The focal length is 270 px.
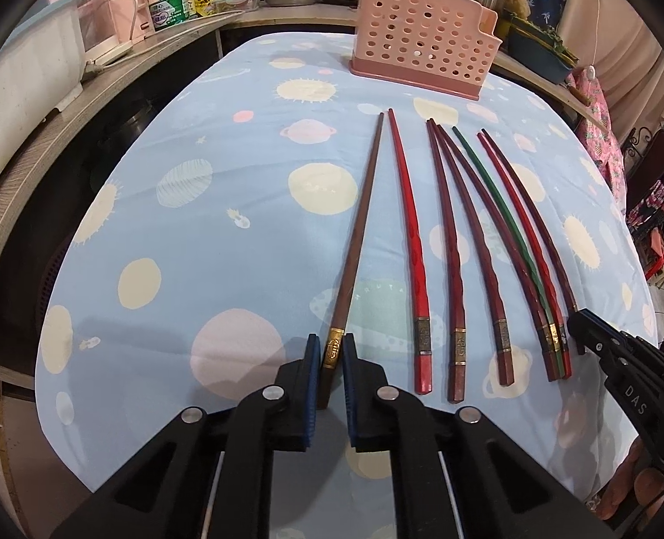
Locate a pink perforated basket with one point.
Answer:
(422,37)

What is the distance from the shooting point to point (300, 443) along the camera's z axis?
0.064 metres

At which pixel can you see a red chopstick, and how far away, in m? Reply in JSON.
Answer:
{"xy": [411, 246], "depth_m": 0.155}

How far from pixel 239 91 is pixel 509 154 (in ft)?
0.976

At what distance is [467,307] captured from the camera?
14.2 cm

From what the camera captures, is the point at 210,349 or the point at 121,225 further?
the point at 121,225

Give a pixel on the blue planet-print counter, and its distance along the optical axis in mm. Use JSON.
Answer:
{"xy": [226, 233], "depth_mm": 151}

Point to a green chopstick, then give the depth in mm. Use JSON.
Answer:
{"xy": [504, 206], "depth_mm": 178}

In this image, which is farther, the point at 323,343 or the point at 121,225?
the point at 121,225

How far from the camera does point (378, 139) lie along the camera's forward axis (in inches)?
7.82

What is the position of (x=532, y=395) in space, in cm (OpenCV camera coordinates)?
(12.6, 7.9, 11.9)

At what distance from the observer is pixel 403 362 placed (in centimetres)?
12.7

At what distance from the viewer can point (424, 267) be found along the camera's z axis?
149 millimetres

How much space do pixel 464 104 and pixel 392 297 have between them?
0.929ft

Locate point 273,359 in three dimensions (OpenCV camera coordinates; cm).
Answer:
(-2.8, 4.4, 12.3)

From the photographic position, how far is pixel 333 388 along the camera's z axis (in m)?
0.119

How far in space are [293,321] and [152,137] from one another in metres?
0.230

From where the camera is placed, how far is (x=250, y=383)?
0.117 m

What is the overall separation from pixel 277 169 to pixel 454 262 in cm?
13.4

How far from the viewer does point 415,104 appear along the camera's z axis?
239mm

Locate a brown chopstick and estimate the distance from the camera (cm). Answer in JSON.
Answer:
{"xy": [355, 246], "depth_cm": 15.2}
